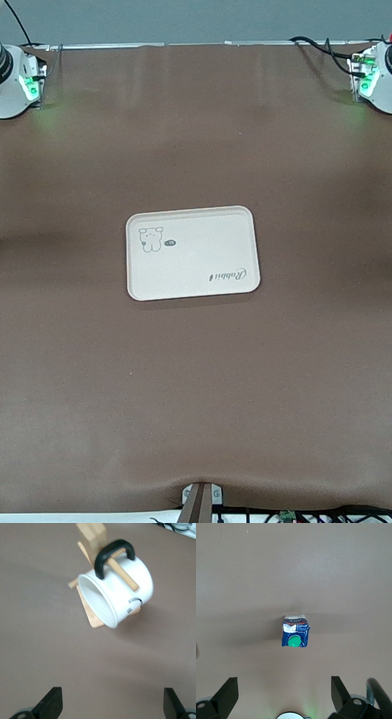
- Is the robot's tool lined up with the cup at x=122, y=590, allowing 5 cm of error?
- no
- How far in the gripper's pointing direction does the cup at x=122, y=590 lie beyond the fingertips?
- 8.6 cm
